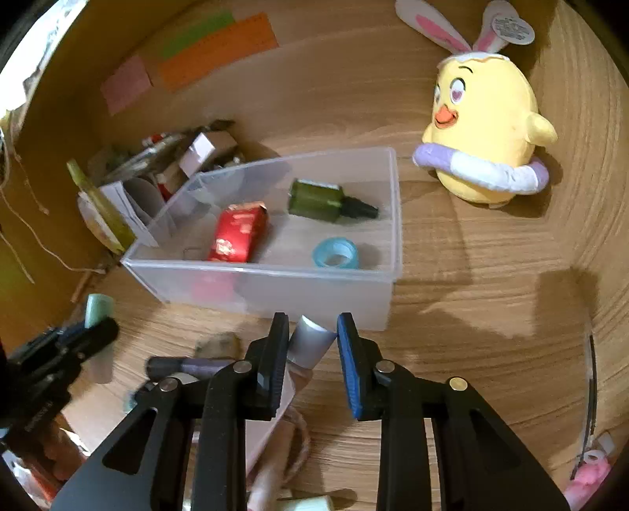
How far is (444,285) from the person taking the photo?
0.182 meters

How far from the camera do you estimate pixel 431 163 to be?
0.667ft

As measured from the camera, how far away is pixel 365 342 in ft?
0.312

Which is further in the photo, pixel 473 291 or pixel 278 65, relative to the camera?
pixel 278 65

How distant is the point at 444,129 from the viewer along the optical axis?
0.632 feet

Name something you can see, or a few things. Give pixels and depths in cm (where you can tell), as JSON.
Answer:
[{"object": "blue tape roll", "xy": [335, 254], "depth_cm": 21.8}, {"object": "dark green bottle", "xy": [319, 201], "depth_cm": 24.0}, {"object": "red packet", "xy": [238, 232], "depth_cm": 26.5}, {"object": "clear plastic bin", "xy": [385, 275]}, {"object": "pale pink bottle", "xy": [311, 342], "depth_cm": 11.1}, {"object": "yellow chick plush", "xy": [484, 130], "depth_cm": 15.2}]

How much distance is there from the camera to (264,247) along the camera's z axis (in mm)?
270

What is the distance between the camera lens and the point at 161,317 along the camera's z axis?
0.788ft

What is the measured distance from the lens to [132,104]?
0.993 feet

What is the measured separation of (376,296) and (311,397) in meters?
0.086

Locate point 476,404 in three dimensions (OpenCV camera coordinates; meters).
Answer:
(0.052, 0.045, 0.053)

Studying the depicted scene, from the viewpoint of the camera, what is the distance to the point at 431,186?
276mm

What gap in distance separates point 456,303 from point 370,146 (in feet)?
0.880

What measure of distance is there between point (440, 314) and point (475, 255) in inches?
2.99

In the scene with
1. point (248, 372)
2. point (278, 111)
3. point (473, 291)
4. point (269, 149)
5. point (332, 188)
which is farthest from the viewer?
point (269, 149)

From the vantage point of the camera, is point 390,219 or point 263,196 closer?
point 390,219

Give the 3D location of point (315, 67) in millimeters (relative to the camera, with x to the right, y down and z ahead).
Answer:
(8, -266, 256)

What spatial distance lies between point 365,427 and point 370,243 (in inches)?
6.56
